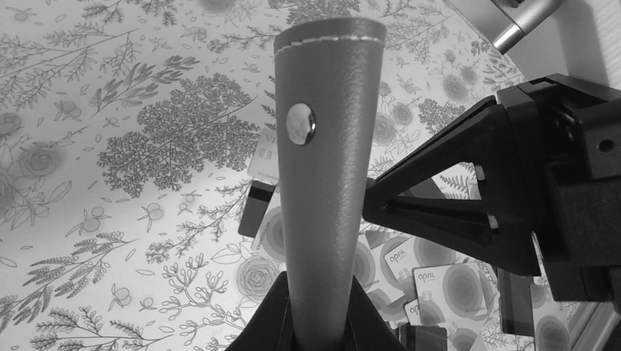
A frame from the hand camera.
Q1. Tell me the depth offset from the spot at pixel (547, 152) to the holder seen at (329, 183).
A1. -2.0 inches

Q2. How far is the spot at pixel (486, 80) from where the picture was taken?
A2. 18.1 inches

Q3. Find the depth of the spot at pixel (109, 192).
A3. 10.3 inches

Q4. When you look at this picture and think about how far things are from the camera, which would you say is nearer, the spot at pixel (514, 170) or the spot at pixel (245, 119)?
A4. The spot at pixel (514, 170)

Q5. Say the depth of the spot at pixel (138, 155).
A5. 11.0 inches

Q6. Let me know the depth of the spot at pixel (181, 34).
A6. 12.9 inches

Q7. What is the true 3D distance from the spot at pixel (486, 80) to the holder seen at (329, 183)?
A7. 19.7 inches

